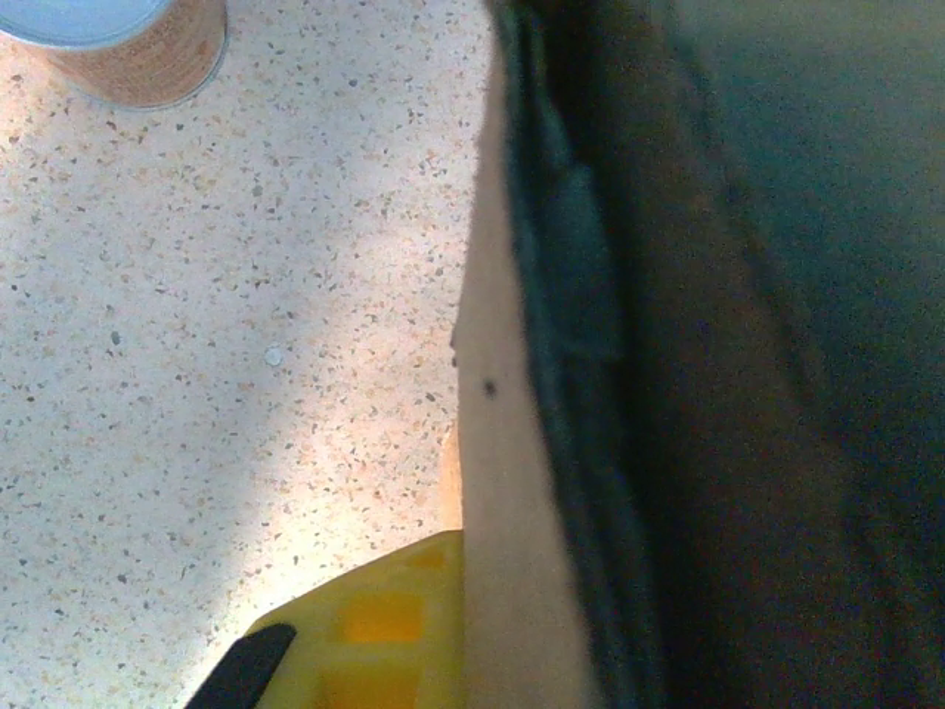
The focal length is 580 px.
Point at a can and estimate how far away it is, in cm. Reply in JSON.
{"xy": [129, 52], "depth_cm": 18.4}
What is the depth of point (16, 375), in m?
0.233
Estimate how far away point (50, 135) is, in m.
0.227
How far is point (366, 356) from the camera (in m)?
0.262
